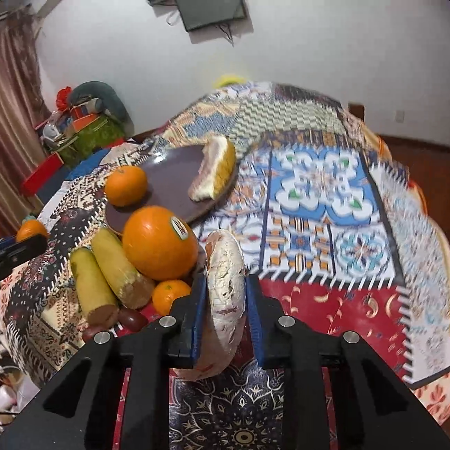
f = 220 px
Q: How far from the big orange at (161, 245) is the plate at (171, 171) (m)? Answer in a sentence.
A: The real-world distance between the plate at (171, 171) and the big orange at (161, 245) is approximately 0.201 metres.
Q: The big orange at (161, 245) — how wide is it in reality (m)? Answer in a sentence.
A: The width of the big orange at (161, 245) is 0.067 metres.
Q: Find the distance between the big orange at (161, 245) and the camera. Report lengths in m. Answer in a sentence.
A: Judging by eye, the big orange at (161, 245) is 0.154 metres from the camera.
